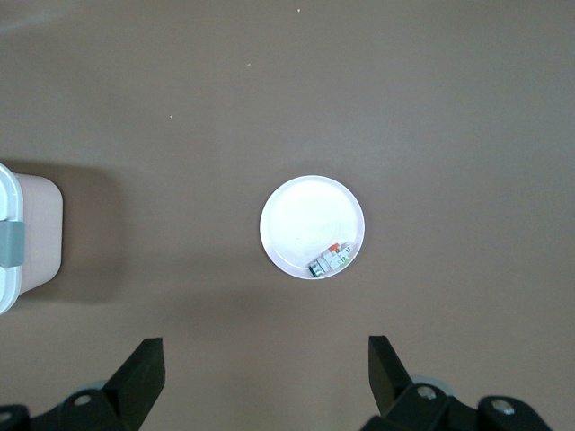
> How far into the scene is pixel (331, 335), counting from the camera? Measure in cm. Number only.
65
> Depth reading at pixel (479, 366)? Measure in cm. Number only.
64
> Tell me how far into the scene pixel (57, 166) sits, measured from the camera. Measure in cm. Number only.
64
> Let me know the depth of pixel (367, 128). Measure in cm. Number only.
62
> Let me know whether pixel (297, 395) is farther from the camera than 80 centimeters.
no
